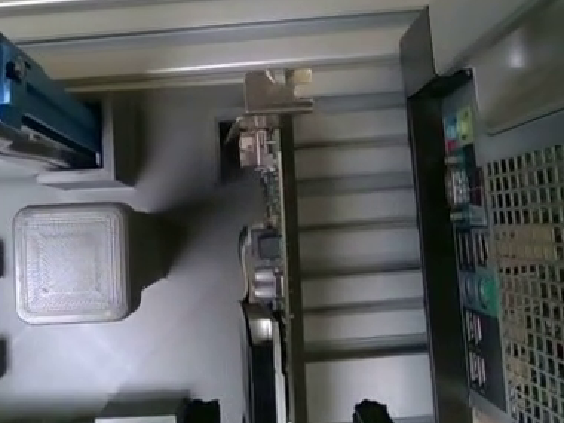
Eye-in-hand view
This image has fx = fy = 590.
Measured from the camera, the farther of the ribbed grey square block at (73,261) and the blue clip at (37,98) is the blue clip.
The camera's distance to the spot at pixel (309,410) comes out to 29 centimetres.
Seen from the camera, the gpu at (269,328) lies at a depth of 21 centimetres.
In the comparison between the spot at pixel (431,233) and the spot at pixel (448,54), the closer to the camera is the spot at pixel (448,54).
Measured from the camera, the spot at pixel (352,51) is 29 centimetres away.
